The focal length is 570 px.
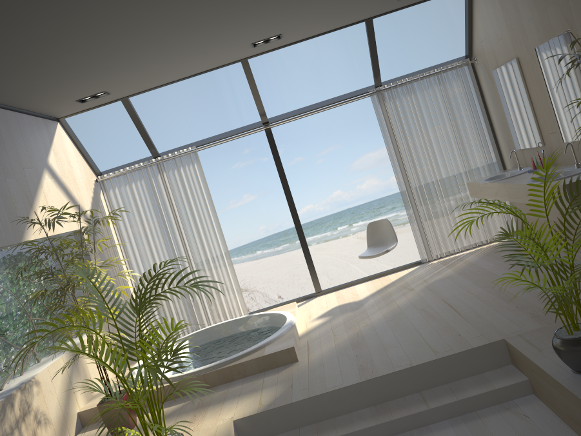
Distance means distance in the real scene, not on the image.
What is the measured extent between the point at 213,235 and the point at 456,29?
11.9 meters

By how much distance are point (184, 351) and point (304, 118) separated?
39.0 feet

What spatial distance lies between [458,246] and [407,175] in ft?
3.26

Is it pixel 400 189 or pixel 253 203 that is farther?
pixel 253 203

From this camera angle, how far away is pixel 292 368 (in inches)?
175

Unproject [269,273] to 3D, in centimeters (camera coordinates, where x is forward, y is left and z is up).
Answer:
(1694, 63, -162)

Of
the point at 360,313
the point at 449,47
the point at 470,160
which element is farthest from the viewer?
the point at 449,47

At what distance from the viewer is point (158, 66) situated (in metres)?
5.20

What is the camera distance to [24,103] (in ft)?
16.5

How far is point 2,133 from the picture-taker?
4.75 metres

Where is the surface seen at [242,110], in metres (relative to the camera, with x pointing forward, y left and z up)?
(16.74, 1.41, 3.17)

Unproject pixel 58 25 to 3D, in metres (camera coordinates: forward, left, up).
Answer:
(3.54, 1.46, 1.21)

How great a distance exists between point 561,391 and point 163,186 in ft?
15.8

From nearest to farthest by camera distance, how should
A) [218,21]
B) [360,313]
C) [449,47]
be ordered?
1. [218,21]
2. [360,313]
3. [449,47]

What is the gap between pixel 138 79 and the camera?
5.44 meters

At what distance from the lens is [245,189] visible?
16.8 metres

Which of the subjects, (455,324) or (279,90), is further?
(279,90)

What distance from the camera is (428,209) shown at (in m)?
6.53

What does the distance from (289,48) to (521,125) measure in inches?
468

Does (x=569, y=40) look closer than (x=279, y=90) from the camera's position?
Yes

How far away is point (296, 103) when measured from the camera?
1675cm

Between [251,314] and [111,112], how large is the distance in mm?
11316

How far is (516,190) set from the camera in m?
4.99
